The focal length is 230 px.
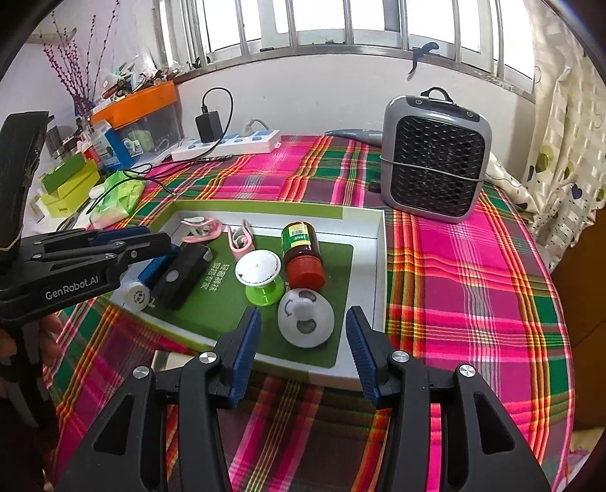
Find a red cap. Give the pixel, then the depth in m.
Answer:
(306,273), 0.162 m

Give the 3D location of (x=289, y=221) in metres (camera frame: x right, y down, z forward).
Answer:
(-0.012, -0.032, 0.229)

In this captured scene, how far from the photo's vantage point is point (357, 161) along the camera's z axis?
352 millimetres

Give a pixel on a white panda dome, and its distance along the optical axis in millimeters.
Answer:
(305, 318), 147 millimeters

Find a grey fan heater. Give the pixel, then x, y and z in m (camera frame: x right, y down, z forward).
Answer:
[435,159], at (0.129, -0.091, 0.184)

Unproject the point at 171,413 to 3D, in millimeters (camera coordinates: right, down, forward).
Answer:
(-94, 115, 119)

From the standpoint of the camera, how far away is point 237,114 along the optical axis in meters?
0.566

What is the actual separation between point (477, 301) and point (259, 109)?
645 millimetres

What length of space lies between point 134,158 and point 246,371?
0.734 metres

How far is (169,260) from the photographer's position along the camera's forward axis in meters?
0.201

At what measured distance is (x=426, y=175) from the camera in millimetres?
198

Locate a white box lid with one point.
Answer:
[371, 257]

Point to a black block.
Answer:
[181,276]

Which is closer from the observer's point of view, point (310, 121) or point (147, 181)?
point (147, 181)

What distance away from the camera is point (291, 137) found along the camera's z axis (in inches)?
18.13

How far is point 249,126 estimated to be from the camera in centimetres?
42.3

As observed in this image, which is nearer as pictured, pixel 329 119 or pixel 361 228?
pixel 361 228

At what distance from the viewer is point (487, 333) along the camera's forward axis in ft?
0.447

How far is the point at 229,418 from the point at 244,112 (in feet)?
2.236

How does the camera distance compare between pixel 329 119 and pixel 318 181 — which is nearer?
pixel 318 181

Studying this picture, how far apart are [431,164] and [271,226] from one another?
0.572 ft

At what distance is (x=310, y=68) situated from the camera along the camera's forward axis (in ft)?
1.447
